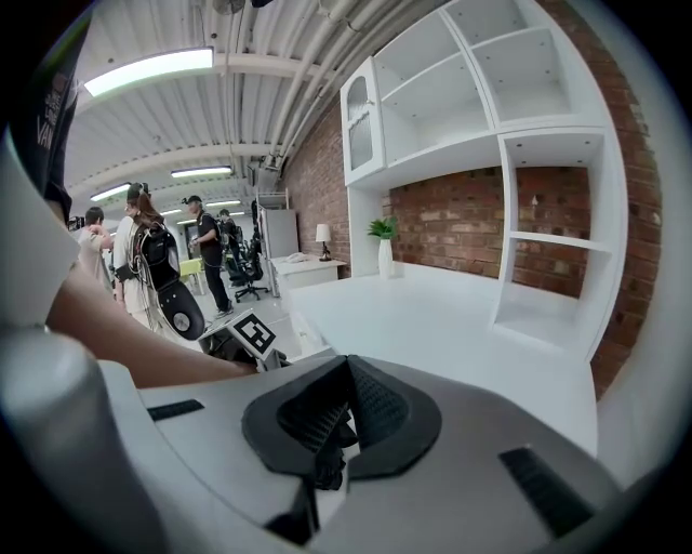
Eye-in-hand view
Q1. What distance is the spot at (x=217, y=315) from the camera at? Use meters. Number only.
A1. 2.11

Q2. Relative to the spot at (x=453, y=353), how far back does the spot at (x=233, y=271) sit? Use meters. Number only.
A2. 2.38

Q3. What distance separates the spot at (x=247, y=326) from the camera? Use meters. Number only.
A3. 0.19

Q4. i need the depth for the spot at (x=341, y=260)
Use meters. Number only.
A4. 1.68

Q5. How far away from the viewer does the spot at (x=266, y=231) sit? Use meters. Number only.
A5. 2.49

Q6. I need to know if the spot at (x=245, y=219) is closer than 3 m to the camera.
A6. No.

